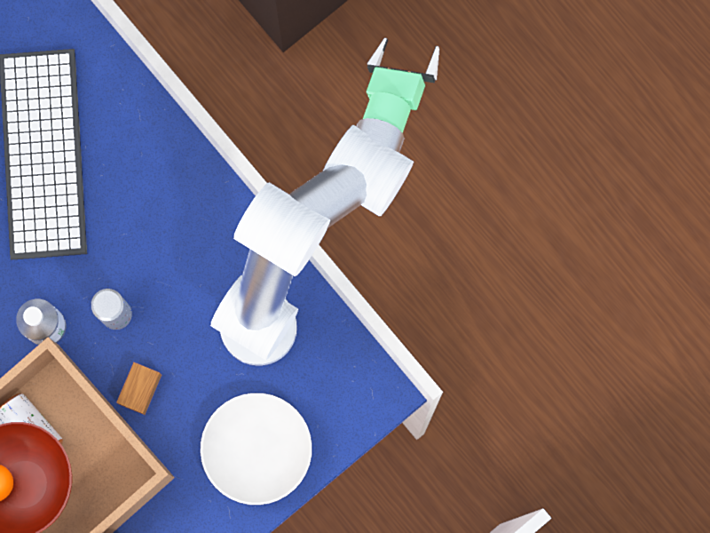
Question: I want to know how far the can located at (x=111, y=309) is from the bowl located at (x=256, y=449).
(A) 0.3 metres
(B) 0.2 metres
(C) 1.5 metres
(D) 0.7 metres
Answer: (A) 0.3 metres

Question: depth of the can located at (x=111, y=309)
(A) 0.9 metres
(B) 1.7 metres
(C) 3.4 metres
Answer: (C) 3.4 metres

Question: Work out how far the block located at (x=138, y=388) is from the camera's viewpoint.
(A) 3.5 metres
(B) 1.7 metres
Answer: (A) 3.5 metres

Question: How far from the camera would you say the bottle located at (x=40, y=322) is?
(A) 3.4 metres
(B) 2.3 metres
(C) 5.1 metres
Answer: (A) 3.4 metres

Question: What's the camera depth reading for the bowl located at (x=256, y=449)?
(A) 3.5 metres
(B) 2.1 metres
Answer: (A) 3.5 metres

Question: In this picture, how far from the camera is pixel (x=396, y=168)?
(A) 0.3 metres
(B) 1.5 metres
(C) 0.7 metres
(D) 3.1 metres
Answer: (D) 3.1 metres

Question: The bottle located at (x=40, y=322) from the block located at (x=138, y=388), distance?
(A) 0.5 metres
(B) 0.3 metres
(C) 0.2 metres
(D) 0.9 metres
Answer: (C) 0.2 metres

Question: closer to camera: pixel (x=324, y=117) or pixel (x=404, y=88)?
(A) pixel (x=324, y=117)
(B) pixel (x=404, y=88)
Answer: (B) pixel (x=404, y=88)

